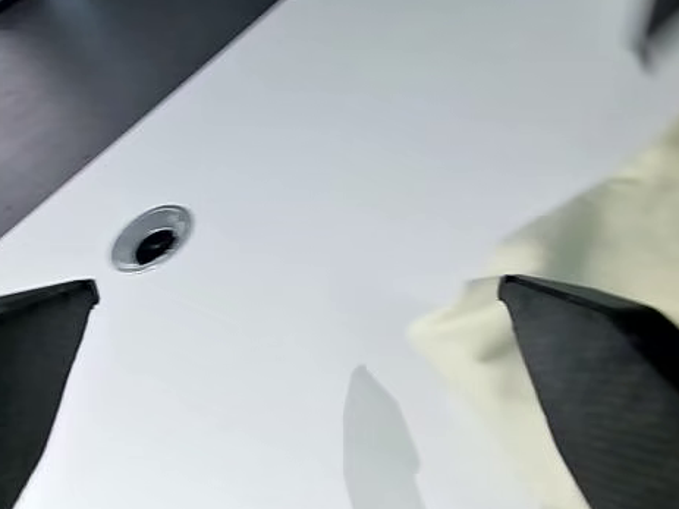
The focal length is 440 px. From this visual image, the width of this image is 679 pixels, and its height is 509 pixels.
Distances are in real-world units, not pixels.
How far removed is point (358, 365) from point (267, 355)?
0.051 metres

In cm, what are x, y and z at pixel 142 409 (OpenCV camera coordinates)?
(-10.3, 8.2, 22.7)

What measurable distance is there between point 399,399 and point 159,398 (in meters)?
0.128

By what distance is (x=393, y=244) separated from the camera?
25.5 centimetres

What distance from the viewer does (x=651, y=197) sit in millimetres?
216

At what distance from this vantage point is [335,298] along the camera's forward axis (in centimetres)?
24.0

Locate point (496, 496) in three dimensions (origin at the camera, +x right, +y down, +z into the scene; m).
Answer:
(0.056, 0.086, 0.153)

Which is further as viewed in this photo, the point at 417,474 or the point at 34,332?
the point at 417,474

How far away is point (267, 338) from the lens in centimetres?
23.5

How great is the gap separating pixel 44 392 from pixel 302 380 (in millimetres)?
138

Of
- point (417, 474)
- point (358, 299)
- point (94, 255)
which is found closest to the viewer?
point (417, 474)

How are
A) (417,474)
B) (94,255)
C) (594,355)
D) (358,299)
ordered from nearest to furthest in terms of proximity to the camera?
1. (594,355)
2. (417,474)
3. (358,299)
4. (94,255)

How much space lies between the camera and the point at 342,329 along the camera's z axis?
0.224m

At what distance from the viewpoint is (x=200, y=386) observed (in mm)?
226

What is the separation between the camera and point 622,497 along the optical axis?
6.1cm

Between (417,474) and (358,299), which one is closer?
(417,474)

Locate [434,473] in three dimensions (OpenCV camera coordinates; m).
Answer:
(0.036, 0.083, 0.164)

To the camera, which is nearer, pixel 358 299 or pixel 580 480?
pixel 580 480

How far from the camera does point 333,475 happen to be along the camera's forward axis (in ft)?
0.573

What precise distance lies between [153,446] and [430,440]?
0.133 meters

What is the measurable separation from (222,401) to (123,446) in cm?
5.4

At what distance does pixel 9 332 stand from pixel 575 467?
9.7cm

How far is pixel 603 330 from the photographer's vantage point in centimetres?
6.6
